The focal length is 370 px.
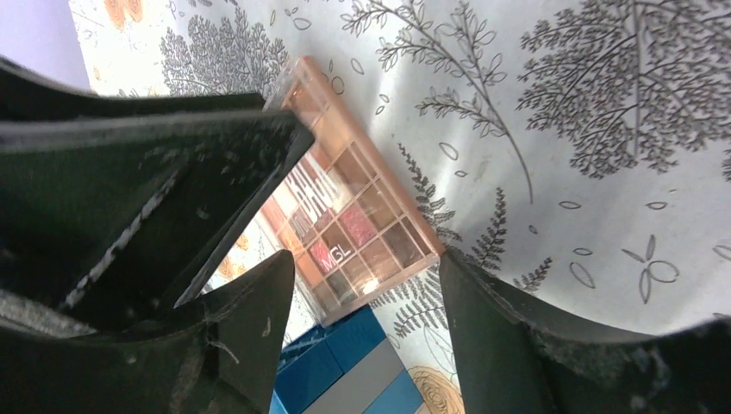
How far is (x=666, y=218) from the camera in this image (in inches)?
3.86

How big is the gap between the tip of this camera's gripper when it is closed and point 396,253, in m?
0.019

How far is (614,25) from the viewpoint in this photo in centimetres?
9.2

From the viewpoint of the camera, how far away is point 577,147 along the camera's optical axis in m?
0.107

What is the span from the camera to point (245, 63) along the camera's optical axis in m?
0.199

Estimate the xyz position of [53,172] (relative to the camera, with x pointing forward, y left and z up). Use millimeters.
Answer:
(89, 76, 9)

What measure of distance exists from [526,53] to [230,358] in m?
0.112

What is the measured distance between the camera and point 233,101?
0.189 m

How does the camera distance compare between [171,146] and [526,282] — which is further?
[526,282]

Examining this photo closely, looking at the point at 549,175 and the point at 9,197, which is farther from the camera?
the point at 549,175

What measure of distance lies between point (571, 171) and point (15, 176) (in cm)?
14.4

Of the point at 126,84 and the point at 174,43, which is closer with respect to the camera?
the point at 174,43

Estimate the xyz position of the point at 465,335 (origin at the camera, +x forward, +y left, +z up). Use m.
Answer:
(0.110, -0.028, -0.037)

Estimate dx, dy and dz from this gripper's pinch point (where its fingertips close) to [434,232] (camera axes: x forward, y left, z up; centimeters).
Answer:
(0.3, -2.7, 1.0)

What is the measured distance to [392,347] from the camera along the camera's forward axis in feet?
0.645

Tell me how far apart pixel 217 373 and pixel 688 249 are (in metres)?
0.119

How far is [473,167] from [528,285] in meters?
0.046

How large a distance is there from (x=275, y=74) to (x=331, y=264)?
0.100 meters

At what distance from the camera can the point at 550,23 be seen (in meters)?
0.101

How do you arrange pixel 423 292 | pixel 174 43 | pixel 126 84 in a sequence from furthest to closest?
pixel 126 84 > pixel 174 43 > pixel 423 292

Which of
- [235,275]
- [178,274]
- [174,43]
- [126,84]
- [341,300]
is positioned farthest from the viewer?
[126,84]

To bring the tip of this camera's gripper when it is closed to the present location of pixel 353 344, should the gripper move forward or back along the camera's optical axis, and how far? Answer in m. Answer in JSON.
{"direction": "forward", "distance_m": 0.034}

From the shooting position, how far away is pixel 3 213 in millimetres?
89

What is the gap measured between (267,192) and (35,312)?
6.2cm

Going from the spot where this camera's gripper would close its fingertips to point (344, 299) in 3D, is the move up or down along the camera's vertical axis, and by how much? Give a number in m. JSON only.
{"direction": "down", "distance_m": 0.029}

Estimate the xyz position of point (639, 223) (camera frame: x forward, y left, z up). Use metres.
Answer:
(0.103, -0.075, -0.003)

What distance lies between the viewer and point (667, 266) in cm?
10.1
